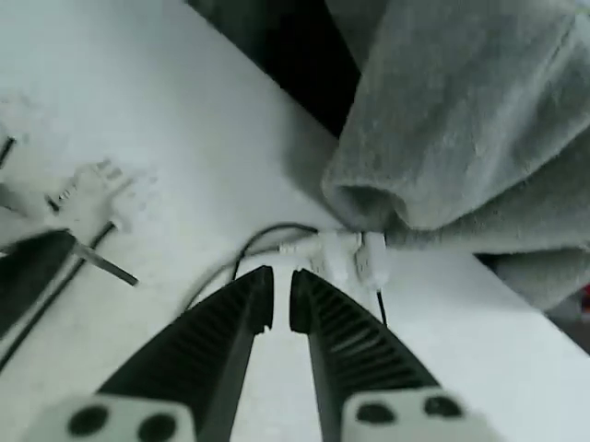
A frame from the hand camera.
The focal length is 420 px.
Measured from the camera, the surface at x=44, y=305 is 296 millimeters away.
Measured from the camera, the farther of the surface at x=205, y=168 and the surface at x=360, y=362 is the surface at x=205, y=168.
The vector from the surface at x=212, y=359 to the surface at x=145, y=206 has a length of 294 millimeters.
Judging by eye, the surface at x=145, y=206 is 359 millimeters from the camera.
